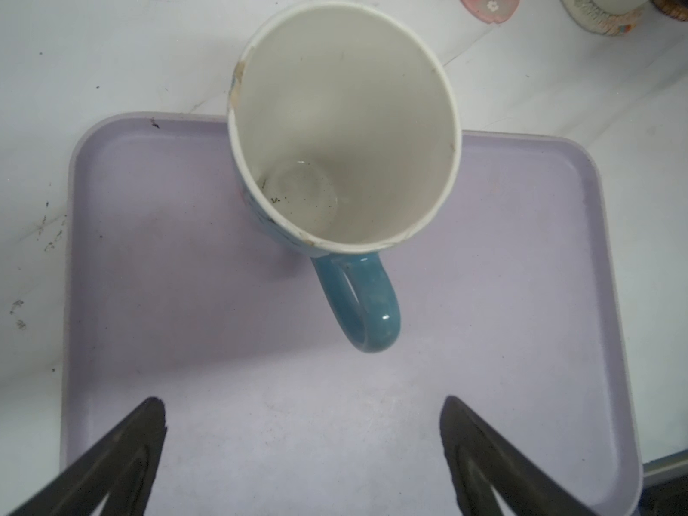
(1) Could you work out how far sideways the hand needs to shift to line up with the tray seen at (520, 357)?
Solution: Should be 0.166 m right.
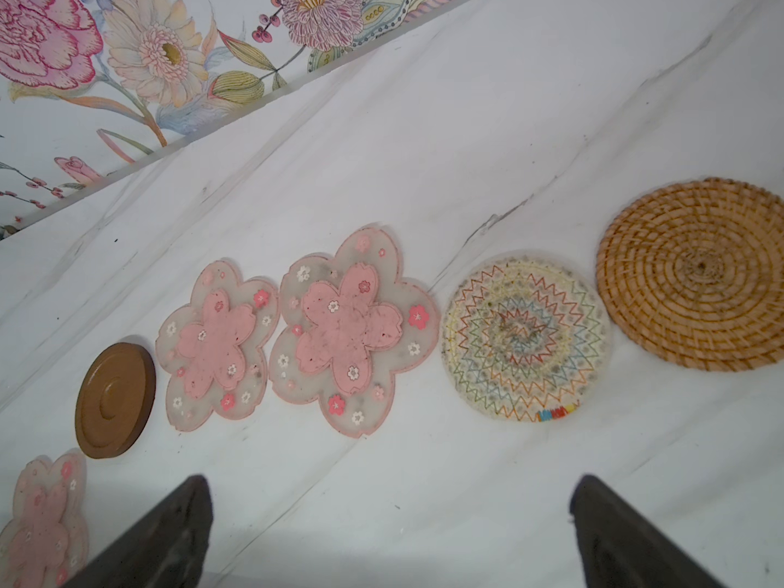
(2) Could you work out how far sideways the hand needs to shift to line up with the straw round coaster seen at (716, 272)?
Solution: Should be 0.189 m right.
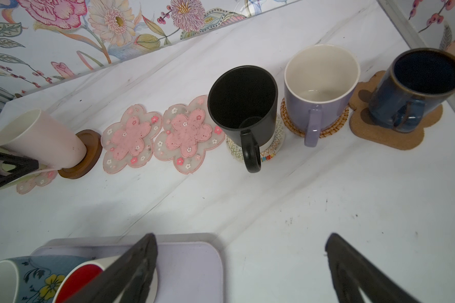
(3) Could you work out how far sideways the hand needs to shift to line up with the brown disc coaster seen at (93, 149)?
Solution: Should be 0.320 m left.
